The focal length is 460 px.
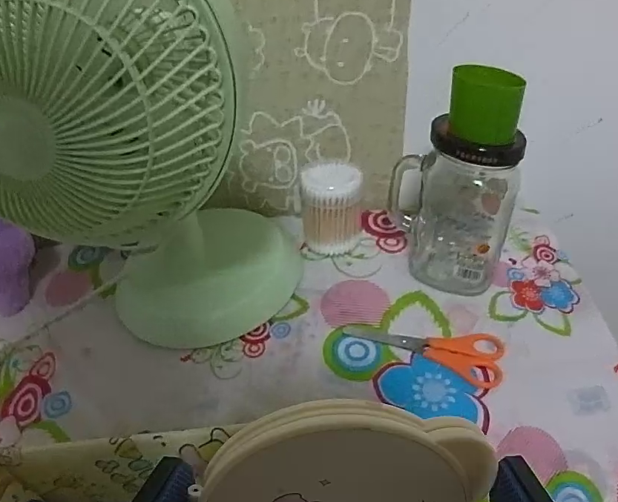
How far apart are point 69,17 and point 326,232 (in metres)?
0.297

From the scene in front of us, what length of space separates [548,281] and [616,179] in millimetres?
216

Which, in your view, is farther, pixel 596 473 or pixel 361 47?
pixel 361 47

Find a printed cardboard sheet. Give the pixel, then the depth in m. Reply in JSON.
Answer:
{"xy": [339, 58], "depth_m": 0.397}

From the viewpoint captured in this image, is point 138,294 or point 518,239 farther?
point 518,239

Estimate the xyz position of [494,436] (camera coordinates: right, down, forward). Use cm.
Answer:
(12.6, 12.2, 27.1)

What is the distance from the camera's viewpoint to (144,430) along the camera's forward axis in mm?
294

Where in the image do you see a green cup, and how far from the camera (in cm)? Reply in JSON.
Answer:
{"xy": [485, 103], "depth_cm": 28.4}

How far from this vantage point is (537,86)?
1.342 feet

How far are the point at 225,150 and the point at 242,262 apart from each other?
17.5cm

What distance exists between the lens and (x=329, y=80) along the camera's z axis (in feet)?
1.342

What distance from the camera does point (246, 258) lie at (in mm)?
398

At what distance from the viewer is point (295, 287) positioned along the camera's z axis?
394 millimetres

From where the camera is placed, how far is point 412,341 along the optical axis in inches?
13.44

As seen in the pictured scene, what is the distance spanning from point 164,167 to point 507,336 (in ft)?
0.928

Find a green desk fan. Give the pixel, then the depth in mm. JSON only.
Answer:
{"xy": [79, 81], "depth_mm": 174}

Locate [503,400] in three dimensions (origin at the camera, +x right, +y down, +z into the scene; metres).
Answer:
(0.140, 0.103, 0.293)

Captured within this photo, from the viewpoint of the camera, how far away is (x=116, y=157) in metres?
0.206

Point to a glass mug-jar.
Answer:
(458, 222)

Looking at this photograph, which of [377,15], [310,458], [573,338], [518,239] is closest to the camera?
[310,458]

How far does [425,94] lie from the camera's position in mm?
420
